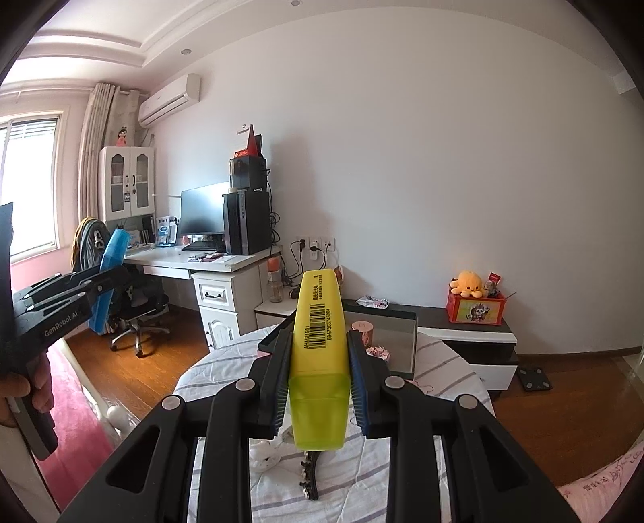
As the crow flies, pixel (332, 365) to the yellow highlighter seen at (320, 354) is 0.7 centimetres.
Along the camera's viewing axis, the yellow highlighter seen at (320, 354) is 9.8 centimetres out.
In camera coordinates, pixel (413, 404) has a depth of 6.6 centimetres.
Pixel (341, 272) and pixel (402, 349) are 107.1 centimetres apart.
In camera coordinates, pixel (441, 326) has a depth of 118.2 centimetres.
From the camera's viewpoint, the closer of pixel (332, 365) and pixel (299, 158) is pixel (332, 365).
